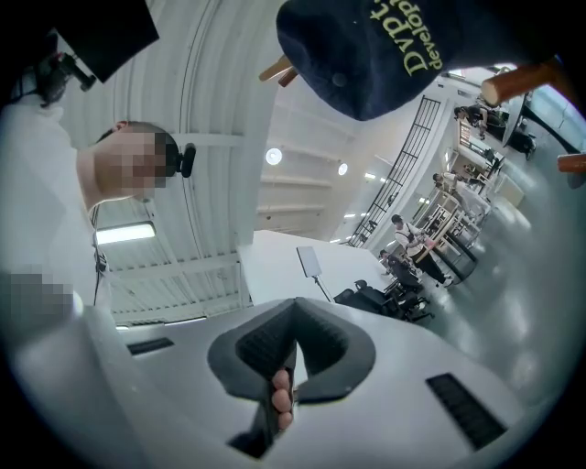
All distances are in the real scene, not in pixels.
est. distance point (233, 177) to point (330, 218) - 7052 mm
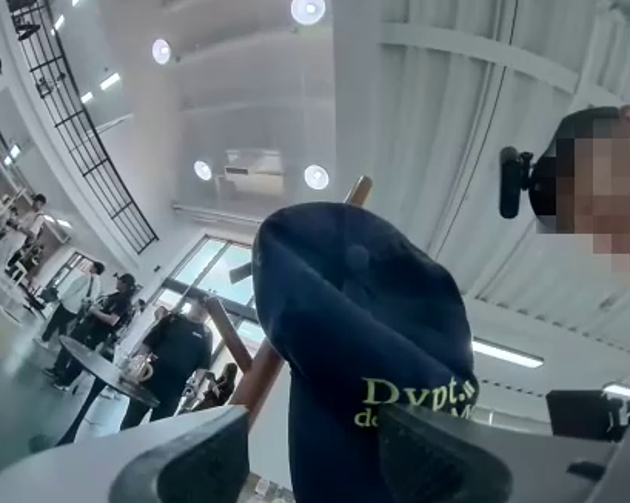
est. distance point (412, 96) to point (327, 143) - 3578 mm
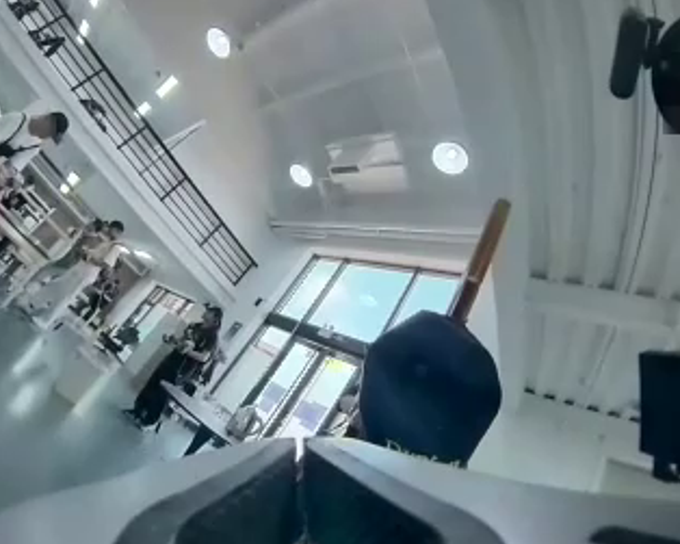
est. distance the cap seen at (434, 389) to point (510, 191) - 1701 mm
